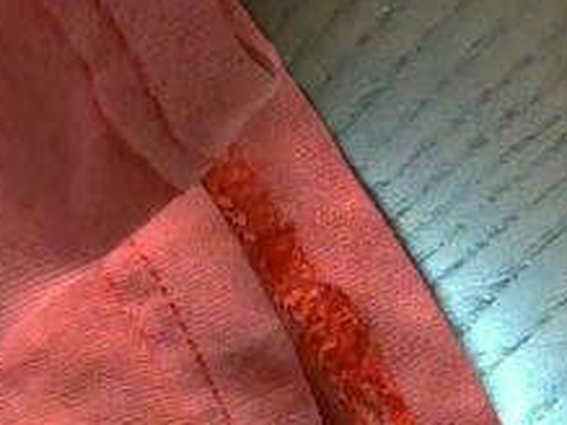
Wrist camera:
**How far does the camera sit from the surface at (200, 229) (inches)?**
4.5 inches

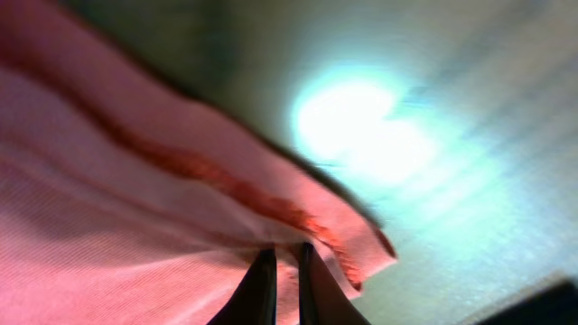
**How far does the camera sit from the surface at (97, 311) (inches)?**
4.1 inches

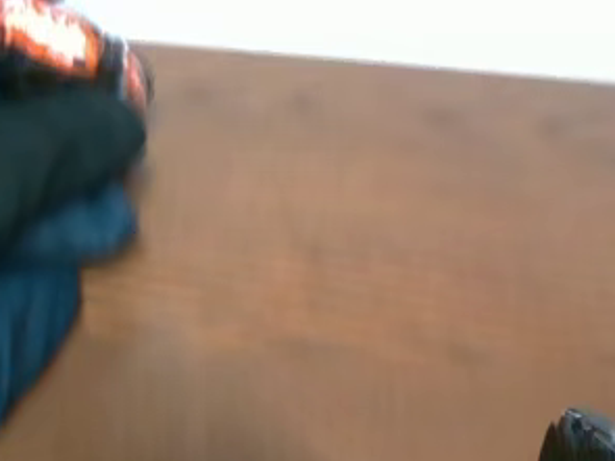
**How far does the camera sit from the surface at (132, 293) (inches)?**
14.0 inches

